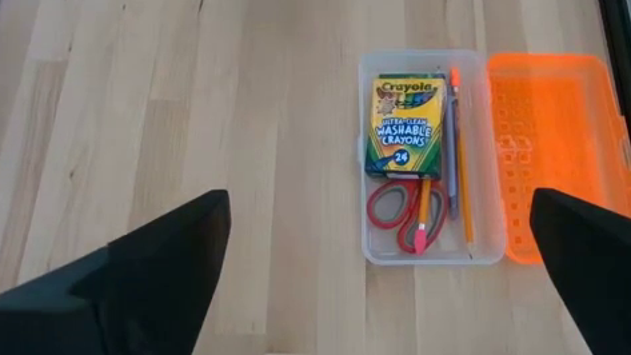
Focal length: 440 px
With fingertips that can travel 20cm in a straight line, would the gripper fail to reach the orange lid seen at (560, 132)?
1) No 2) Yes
2
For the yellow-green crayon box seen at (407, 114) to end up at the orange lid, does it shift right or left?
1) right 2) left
1
